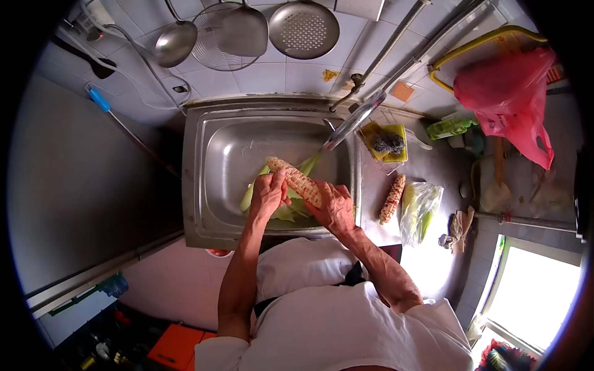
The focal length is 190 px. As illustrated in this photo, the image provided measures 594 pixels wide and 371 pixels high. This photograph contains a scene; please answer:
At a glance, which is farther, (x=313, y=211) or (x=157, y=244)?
(x=157, y=244)

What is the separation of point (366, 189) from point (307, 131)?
339mm

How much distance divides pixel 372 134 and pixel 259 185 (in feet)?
1.124

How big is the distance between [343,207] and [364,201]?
0.266 m

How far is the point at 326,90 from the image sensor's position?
56.9 centimetres

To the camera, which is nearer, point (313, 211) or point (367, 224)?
point (313, 211)

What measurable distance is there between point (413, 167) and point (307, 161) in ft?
1.461

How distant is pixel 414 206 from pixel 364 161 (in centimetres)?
25.6

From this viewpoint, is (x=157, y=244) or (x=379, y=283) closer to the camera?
(x=379, y=283)

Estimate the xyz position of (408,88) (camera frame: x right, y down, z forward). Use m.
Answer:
(0.328, -0.313, 0.440)

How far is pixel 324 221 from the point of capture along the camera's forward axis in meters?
0.442

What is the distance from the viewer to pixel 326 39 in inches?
10.00

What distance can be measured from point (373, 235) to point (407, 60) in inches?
23.67

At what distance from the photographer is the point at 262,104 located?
0.615m

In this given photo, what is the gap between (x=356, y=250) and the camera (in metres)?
0.410

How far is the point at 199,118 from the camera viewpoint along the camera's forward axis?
1.986ft

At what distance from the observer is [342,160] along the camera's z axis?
768 millimetres

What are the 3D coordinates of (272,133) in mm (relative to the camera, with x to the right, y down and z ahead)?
(-114, -247, 768)

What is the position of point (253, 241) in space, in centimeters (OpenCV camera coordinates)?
(-9.6, 10.4, 38.5)

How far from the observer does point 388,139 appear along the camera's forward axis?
466 mm

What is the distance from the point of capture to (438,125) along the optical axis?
0.600 meters
